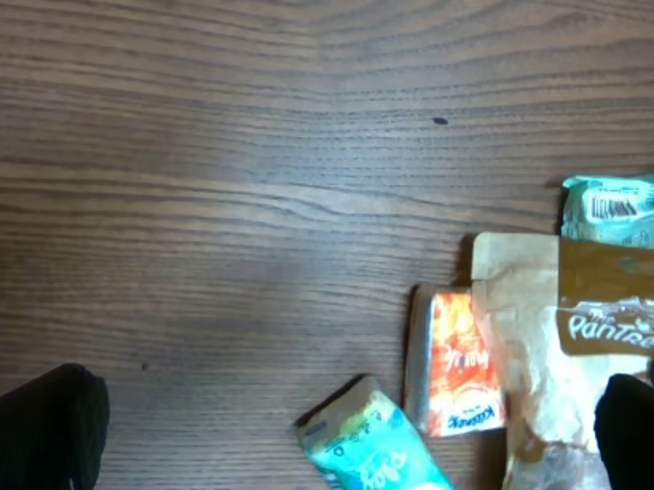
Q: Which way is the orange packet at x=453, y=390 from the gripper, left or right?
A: Right
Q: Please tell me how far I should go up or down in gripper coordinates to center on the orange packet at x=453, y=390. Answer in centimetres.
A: 13.1 cm down
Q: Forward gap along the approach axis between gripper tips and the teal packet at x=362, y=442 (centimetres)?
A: 10.6 cm
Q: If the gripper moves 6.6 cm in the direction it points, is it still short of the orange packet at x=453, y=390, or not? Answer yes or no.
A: Yes
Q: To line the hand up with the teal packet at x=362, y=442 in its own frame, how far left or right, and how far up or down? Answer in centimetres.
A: 0.8 cm right, 13.9 cm down
